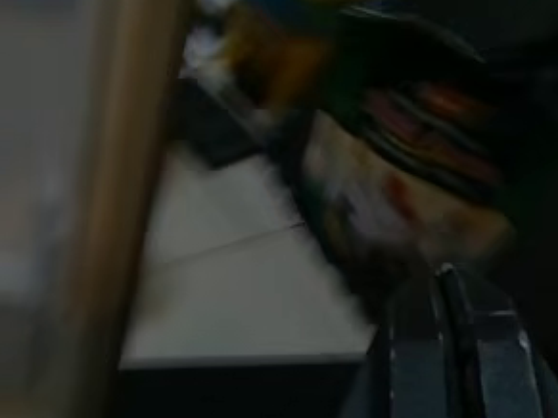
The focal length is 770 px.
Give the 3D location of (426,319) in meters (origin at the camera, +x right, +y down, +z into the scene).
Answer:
(0.017, 0.013, 0.086)

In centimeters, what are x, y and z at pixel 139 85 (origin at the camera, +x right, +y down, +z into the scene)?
(-6.6, -6.0, 37.5)

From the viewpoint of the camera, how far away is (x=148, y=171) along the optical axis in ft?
1.384

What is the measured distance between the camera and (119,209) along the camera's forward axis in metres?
0.433

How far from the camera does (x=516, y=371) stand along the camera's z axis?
3.09 inches

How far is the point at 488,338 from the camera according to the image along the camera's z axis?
0.082m

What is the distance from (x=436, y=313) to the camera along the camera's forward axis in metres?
0.086

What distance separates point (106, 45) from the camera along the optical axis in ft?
1.173

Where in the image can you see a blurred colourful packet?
(409, 152)

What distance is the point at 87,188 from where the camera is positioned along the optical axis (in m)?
0.421

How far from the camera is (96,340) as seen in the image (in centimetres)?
51.1
